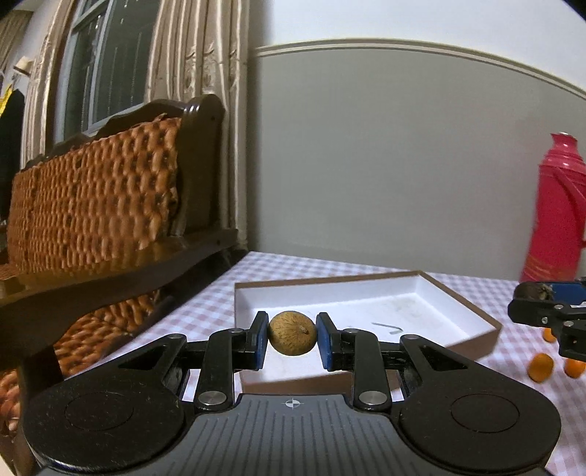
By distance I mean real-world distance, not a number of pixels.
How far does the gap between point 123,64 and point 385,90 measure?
4.547 ft

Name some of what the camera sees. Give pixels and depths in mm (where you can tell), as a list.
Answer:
- wicker-backed wooden bench (98,197): 614 mm
- shallow white-lined box (454,304): 370 mm
- pink checked tablecloth (219,293): 468 mm
- loose orange fruits (540,367)
- red flask (556,212)
- small round tan fruit (292,332): 133 mm

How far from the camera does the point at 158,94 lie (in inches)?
24.40

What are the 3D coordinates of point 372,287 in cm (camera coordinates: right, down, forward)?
(13.4, 6.0, 44.6)

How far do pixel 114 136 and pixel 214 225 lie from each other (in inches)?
16.23

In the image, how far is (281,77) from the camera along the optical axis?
1.964 ft

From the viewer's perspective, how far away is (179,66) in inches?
22.58

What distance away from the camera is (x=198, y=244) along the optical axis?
515mm

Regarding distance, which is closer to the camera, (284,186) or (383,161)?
(383,161)

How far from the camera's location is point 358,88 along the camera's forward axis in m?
0.55

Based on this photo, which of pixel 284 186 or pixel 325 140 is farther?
pixel 284 186

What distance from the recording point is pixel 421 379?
0.07 metres

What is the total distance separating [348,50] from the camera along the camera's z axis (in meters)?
0.53

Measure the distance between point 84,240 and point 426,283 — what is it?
34.19 inches

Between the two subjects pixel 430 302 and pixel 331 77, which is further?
pixel 331 77

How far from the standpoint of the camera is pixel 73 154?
0.69 m

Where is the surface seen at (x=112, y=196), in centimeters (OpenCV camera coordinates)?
(-46.8, -14.6, 59.1)

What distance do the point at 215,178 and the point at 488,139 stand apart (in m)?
0.68
